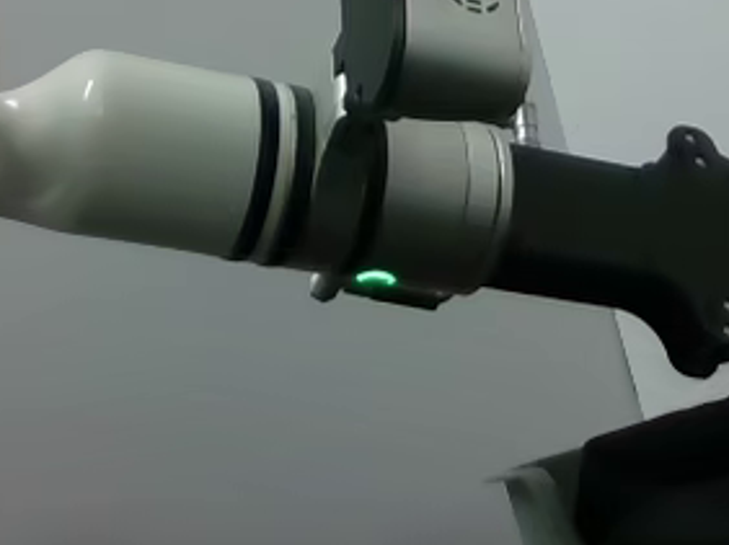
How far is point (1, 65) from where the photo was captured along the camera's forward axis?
0.676 metres

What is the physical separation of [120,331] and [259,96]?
0.285 meters

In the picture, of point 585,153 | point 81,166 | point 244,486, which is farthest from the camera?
point 585,153

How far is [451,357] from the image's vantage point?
2.508ft

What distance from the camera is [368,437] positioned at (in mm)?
734

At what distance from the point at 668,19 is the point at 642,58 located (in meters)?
0.027

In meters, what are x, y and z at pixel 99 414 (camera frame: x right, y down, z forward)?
(-0.113, 0.061, 0.671)

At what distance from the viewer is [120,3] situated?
0.708 meters

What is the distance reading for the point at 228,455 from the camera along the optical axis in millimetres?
697

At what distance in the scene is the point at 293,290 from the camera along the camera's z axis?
72.8 cm

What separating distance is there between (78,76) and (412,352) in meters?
0.374

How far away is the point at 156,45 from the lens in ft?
2.341

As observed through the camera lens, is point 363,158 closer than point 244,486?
Yes

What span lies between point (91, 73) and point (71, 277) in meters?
0.283

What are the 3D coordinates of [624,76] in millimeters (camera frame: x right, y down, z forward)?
(133, -100, 799)

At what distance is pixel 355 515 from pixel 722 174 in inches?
12.46

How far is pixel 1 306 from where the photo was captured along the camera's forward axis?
2.159 feet

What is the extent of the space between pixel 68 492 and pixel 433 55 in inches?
13.52

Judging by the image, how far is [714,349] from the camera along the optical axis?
1.467ft

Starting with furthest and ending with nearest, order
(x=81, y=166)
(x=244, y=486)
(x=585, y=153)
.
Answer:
(x=585, y=153) > (x=244, y=486) > (x=81, y=166)

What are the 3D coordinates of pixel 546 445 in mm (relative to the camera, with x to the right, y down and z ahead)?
(92, 87, 784)

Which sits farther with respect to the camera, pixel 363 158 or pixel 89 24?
pixel 89 24

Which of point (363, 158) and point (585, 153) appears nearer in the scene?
point (363, 158)
